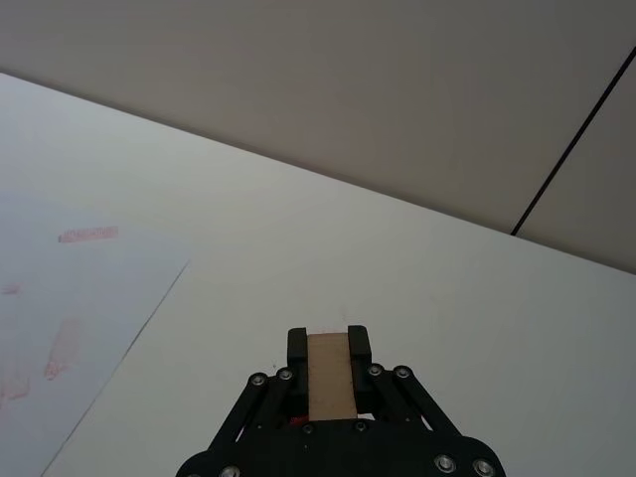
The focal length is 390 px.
So is the spot at [532, 271] further from the camera than 58 cm, would you say? Write 1 for yes and 0 for no.
Answer: 0
What is the depth value of the spot at [52, 119], in cm? No need to be exact. Reply in plain English.
Answer: From the look of it, the spot at [52, 119] is 39 cm from the camera.
how far between the spot at [84, 19] and the spot at [532, 271]
Give it in cm. No need to be exact. Reply in plain English.
Answer: The direct distance between the spot at [84, 19] and the spot at [532, 271] works out to 52 cm.
Which sits closer to the camera, the spot at [84, 19] or the spot at [492, 371], in this frame? Reply in plain English.
Answer: In the depth comparison of the spot at [84, 19] and the spot at [492, 371], the closer one is the spot at [492, 371].
What depth would a depth sensor at the camera report for the spot at [404, 159], in cm? No need to be exact. Reply in plain English.
Answer: The estimated depth of the spot at [404, 159] from the camera is 41 cm.
